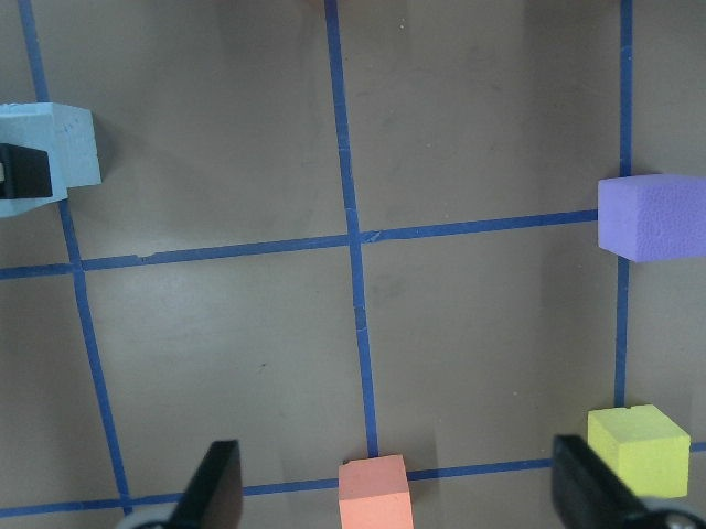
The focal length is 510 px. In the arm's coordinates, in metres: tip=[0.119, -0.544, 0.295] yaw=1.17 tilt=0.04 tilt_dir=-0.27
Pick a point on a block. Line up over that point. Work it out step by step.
Block: at (651, 214)
Where the gripper would land: (367, 278)
Offset right in the picture ~ 0.211 m
Offset up in the picture ~ 0.056 m
Picture right, in the arm's axes = (cos(yaw), sin(yaw)) = (cos(1.17), sin(1.17)) = (0.390, 0.921)
Picture up, in the arm's axes = (-sin(yaw), cos(yaw)) = (-0.921, 0.390)
Move = offset right * picture right + offset up * picture up = 0.211 * (0.390, 0.921) + 0.056 * (-0.921, 0.390) = (0.031, 0.216) m
Target = tip + move = (0.119, -0.544) + (0.031, 0.216) = (0.150, -0.328) m
Length of the move = sqrt(0.031**2 + 0.216**2) = 0.218 m
Lined up already (within 0.02 m)? 0.218 >= 0.02, so no
